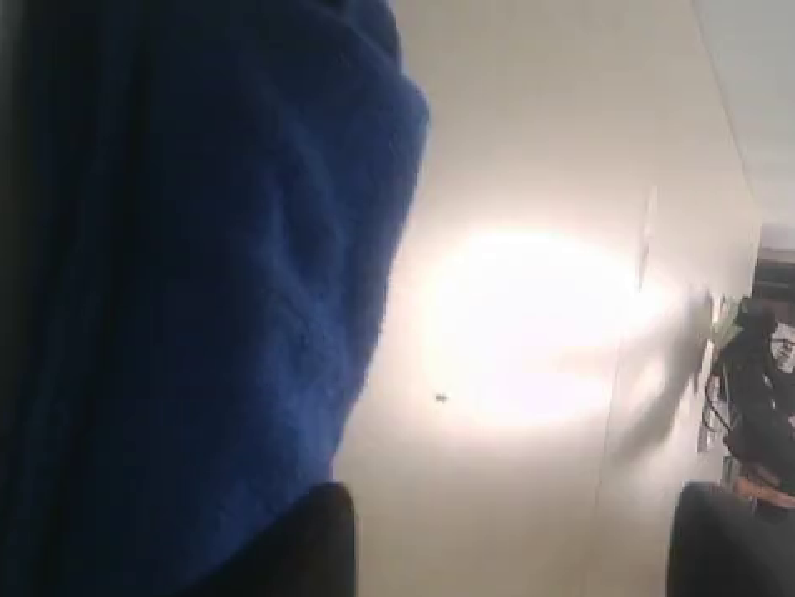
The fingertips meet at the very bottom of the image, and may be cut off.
What's the horizontal offset of the cloth seen at x=173, y=283 from the tool tip in this view in centimetres?
left: 6.2 cm
gripper pushed 6.8 cm where it points... still short of the cloth seen at x=173, y=283?
no
Looking through the wrist camera, do I go up or down to face the cloth seen at x=173, y=283 head-on?
up
